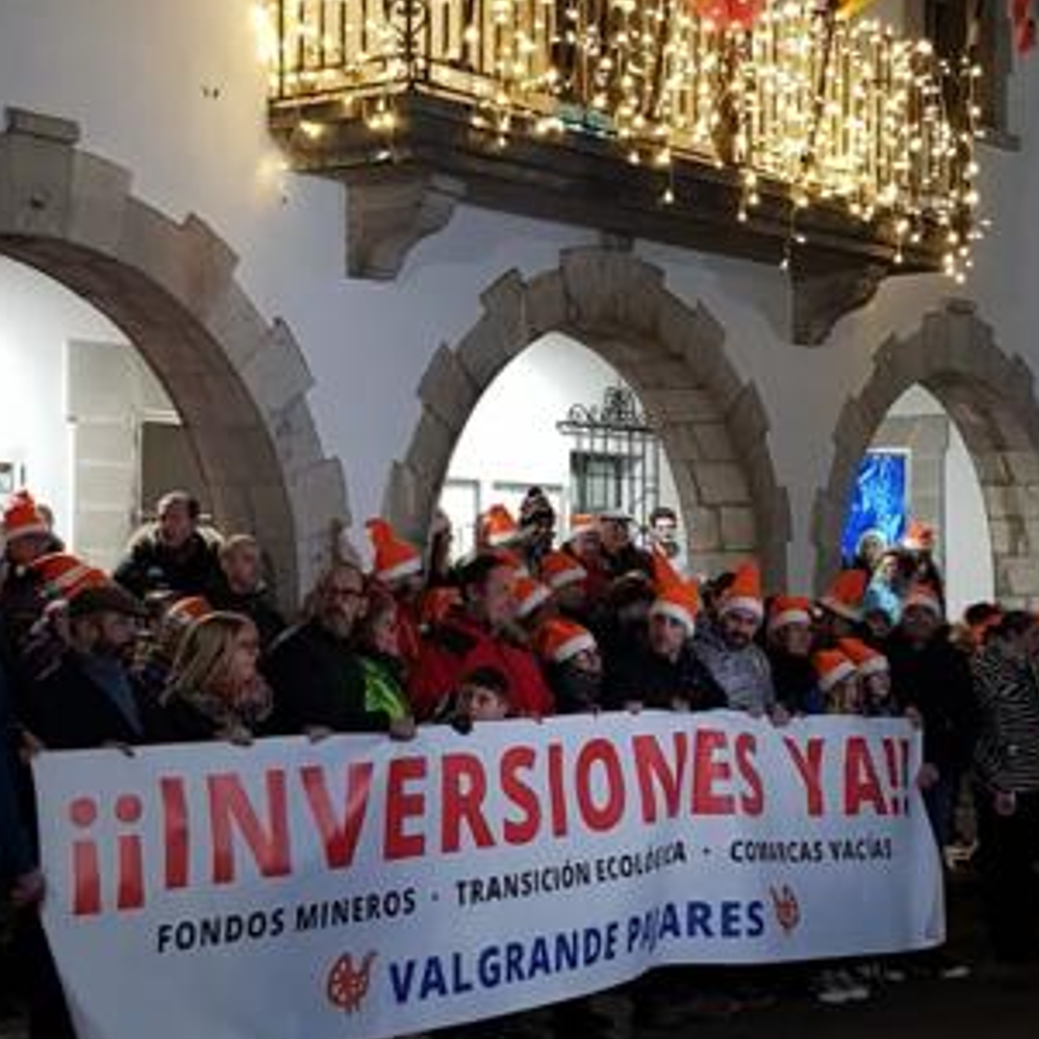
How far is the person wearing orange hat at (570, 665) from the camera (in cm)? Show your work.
Endpoints: (559, 615), (583, 713)
True size ≈ 41.6 cm
Size in the image = sqrt((583 - 559)^2 + (713 - 615)^2) = 101 px
Focal length ≈ 2560 px
Distance = focal length * true size / size in the image = 2560 * 41.6 / 101 = 1054.4 cm
